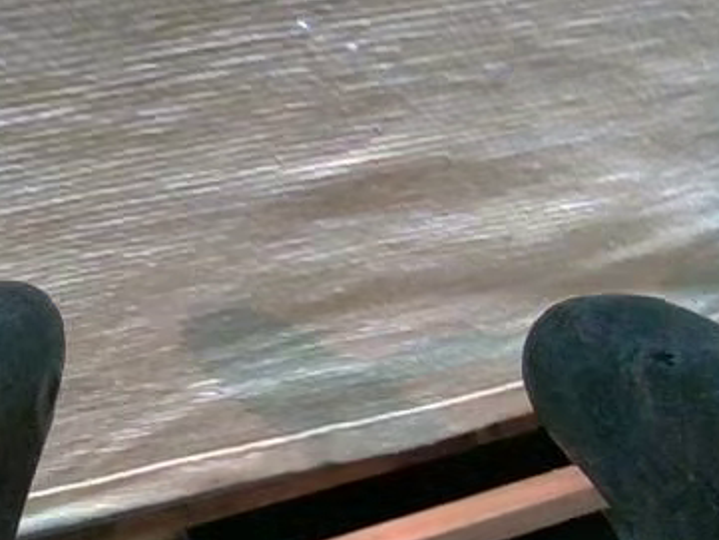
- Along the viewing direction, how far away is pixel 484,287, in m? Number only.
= 0.177
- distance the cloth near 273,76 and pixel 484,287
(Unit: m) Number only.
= 0.075
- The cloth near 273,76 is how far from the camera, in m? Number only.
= 0.122
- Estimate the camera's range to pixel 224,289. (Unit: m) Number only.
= 0.149
